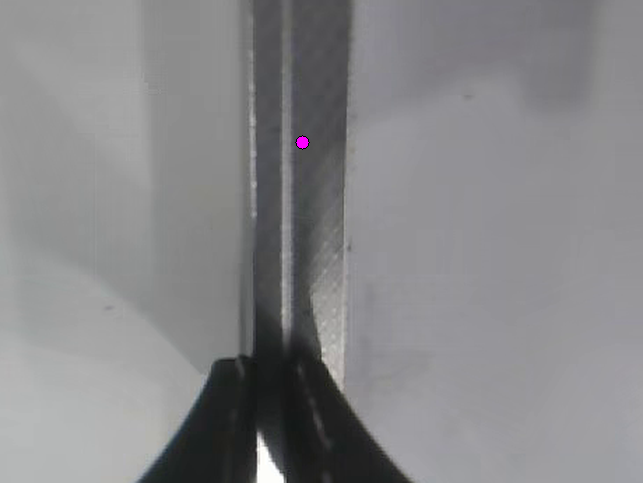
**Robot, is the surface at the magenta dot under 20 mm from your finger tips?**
nope

